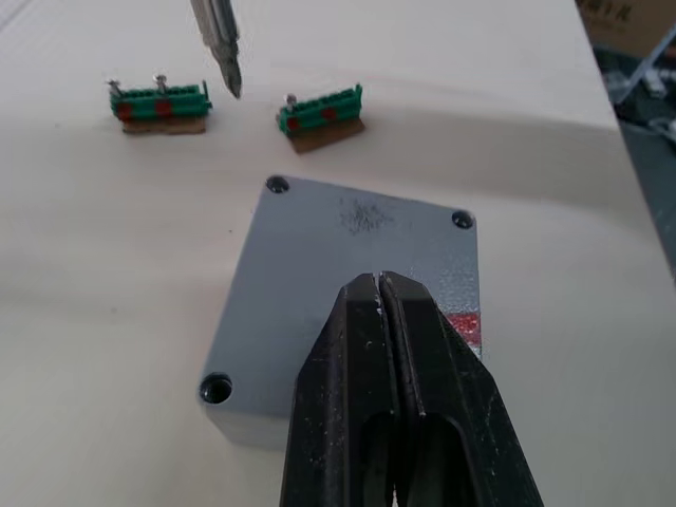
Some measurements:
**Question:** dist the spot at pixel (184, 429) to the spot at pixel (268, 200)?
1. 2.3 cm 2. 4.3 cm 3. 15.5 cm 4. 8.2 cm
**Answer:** 4

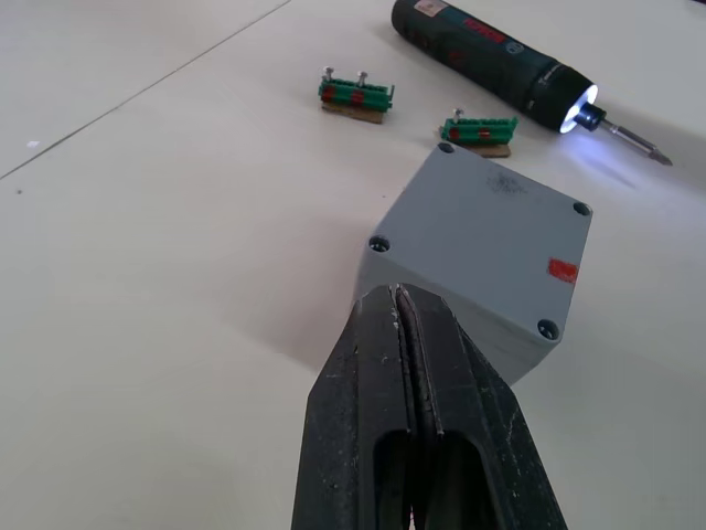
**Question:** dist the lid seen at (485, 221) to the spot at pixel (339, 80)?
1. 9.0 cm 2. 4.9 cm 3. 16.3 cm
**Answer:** 3

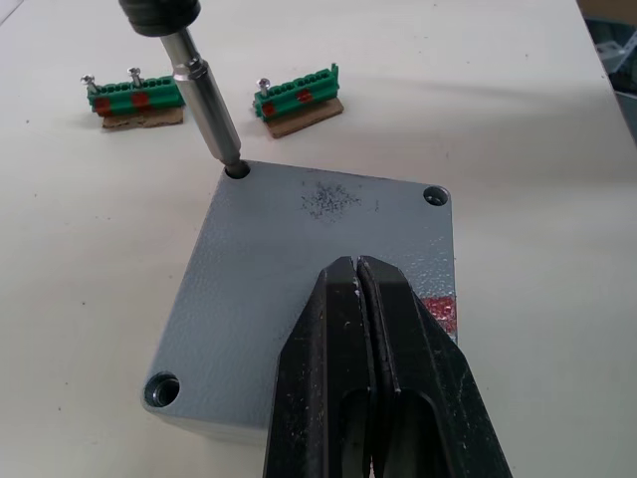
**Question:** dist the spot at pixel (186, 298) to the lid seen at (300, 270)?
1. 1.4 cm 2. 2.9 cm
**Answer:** 2

